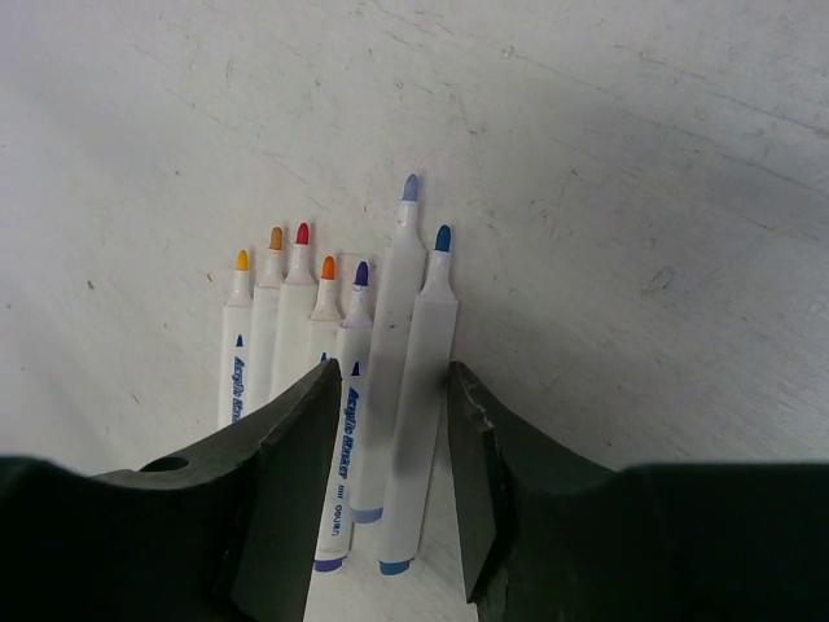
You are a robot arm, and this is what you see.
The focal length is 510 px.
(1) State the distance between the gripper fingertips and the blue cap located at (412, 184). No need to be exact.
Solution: 2 inches
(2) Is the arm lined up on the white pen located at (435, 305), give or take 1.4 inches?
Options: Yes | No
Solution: Yes
